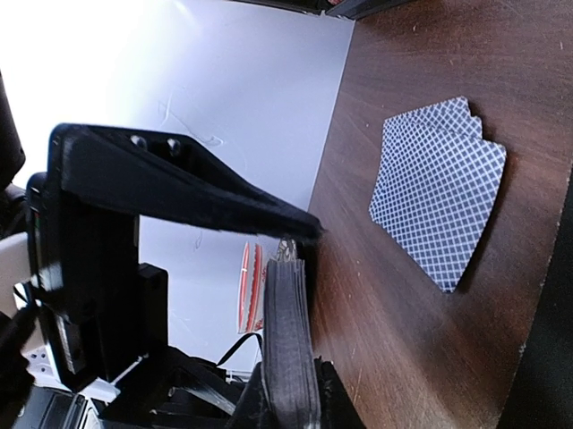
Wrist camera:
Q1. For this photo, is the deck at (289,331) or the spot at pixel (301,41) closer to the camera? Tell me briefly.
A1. The deck at (289,331).

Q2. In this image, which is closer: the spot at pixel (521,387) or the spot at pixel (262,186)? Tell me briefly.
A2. I'd say the spot at pixel (521,387).

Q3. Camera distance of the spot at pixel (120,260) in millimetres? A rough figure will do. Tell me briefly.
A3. The depth is 114 mm.

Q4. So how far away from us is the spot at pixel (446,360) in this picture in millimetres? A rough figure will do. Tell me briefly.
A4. About 105 mm from the camera.

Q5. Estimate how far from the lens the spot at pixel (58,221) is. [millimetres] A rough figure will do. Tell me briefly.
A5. 75 mm from the camera.

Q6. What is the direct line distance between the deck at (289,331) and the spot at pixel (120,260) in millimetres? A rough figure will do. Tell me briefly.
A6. I'd say 79 mm.

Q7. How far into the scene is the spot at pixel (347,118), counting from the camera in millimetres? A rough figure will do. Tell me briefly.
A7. Its depth is about 279 mm.

